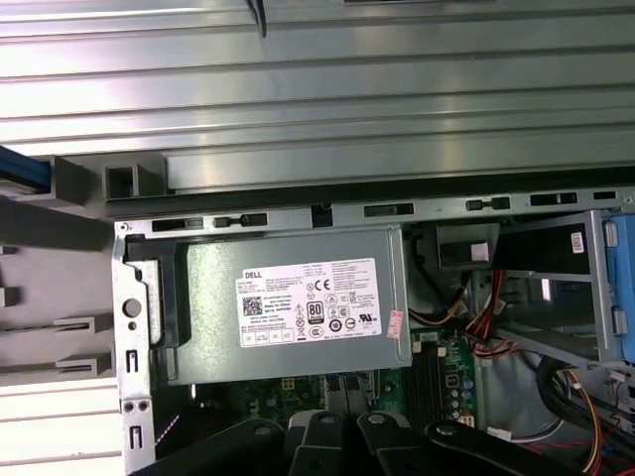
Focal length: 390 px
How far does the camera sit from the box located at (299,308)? The range from the camera to the box located at (299,308) is 8.5in.
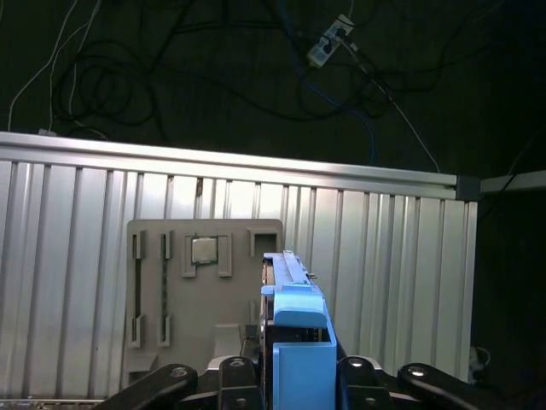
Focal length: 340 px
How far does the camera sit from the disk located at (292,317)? The range from the camera to the disk located at (292,317) is 4.7in.
